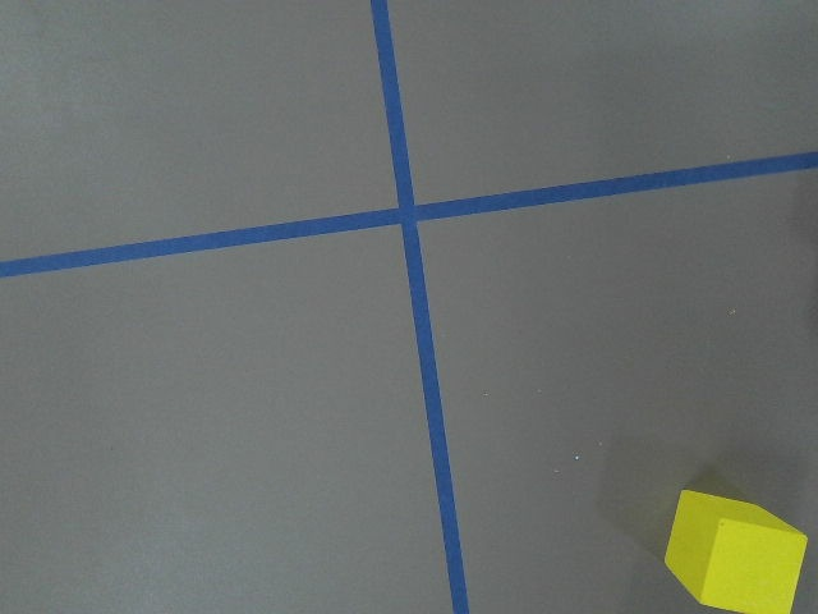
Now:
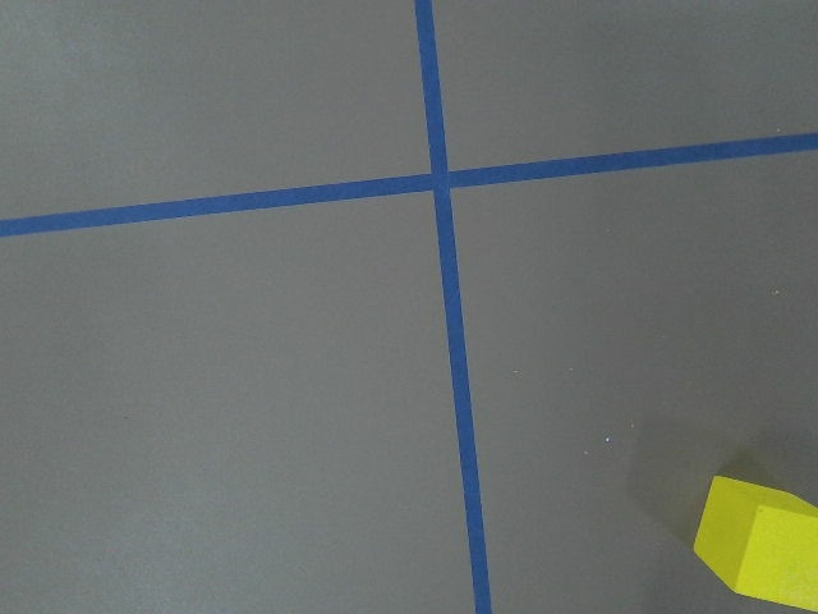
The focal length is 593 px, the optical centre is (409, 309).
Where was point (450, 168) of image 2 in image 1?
[417, 202]
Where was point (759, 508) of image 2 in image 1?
[721, 522]
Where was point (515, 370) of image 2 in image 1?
[485, 393]
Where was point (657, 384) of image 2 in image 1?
[622, 403]
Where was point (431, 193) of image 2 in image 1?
[399, 227]
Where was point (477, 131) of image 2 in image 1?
[441, 166]
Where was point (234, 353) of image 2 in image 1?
[215, 385]
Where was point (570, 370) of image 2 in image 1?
[538, 392]
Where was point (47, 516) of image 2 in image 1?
[39, 547]
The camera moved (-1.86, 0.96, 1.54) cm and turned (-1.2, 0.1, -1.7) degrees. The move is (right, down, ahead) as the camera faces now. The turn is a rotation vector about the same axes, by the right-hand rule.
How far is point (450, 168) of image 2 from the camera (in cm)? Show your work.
In image 1: (417, 202)
Lens distortion: small
With the camera's turn undone = (417, 202) rotated by (1.2, -0.1, 1.7) degrees = (419, 189)
Disparity in x = 419 - 450 = -31 px
Pixels from centre = 419 - 409 = 10 px
Depth = (focal length * move right - pixels from centre * move ahead) / disparity = (593 * (-1.86) - 10 * 1.54) / (-31) = (-1102.98 - 15.4) / (-31) = -1118.38 / (-31) = 36.1 cm
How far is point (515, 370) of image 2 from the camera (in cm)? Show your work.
In image 1: (485, 393)
Lens distortion: small
With the camera's turn undone = (485, 393) rotated by (1.2, -0.1, 1.7) degrees = (481, 383)
Disparity in x = 481 - 515 = -34 px
Pixels from centre = 481 - 409 = 72 px
Depth = (focal length * move right - pixels from centre * move ahead) / disparity = (593 * (-1.86) - 72 * 1.54) / (-34) = (-1102.98 - 110.88) / (-34) = -1213.86 / (-34) = 35.7 cm
